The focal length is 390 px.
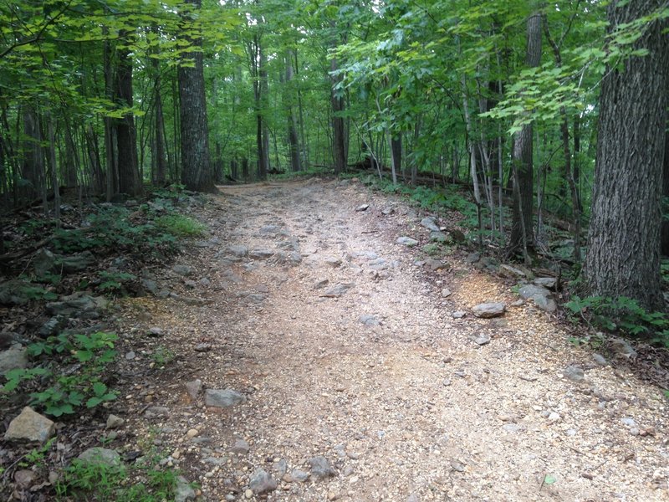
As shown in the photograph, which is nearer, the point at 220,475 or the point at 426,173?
the point at 220,475

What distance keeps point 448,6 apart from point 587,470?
5.74 m

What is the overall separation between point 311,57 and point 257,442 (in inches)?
742

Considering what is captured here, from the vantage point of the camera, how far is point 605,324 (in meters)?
4.35

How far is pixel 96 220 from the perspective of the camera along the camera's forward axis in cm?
622

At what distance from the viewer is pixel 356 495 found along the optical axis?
2498 mm

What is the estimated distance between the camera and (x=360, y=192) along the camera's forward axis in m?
10.5

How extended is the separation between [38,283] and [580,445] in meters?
5.47

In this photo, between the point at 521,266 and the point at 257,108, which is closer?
the point at 521,266

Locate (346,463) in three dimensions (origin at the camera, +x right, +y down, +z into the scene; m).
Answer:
(0.08, 1.48, 2.74)

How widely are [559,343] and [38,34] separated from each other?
5504 mm

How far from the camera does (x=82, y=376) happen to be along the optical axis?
116 inches

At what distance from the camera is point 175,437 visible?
2.68 meters

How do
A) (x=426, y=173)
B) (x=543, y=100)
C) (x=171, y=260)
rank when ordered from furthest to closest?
(x=426, y=173)
(x=171, y=260)
(x=543, y=100)

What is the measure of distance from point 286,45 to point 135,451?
13.3 meters

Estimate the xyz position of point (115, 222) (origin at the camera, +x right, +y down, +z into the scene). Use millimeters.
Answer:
(-3455, -443, 6184)

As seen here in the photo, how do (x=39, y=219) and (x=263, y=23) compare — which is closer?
(x=39, y=219)

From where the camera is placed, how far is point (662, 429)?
308cm

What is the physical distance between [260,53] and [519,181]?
1774 centimetres

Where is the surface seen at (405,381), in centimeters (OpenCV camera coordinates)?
(67, 123, 370)

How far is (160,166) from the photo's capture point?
13.0m

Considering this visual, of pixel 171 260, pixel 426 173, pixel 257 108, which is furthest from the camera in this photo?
pixel 257 108

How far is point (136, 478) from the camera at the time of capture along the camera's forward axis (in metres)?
2.31
